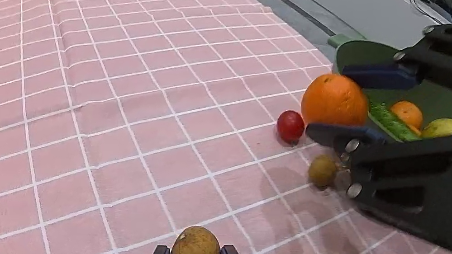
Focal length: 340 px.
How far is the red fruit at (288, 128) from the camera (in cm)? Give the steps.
Actual size ≈ 3.3 cm
Edge pixels: (281, 143), (297, 112)
Apparent size = √((297 - 281)² + (143 - 112)²) = 35 px
Distance = focal length × actual size / apparent size = 340 × 3.3 / 35 = 32.1 cm
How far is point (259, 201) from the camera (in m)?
0.272
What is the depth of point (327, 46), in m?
1.348
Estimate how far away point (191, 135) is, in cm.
30.7
